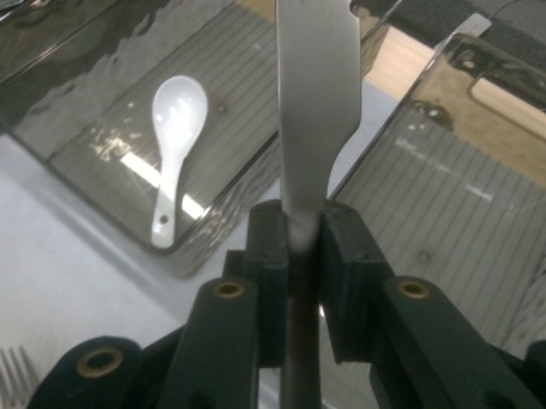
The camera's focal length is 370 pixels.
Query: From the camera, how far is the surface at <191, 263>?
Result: 258mm.
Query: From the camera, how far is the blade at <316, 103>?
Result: 93mm.
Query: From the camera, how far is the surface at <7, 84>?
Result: 222mm.
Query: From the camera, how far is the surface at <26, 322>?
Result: 241mm.
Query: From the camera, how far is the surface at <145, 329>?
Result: 245mm.
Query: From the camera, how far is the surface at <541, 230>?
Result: 293mm.
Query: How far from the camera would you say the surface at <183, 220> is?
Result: 270mm.
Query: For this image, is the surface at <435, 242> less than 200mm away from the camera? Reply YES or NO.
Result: NO.
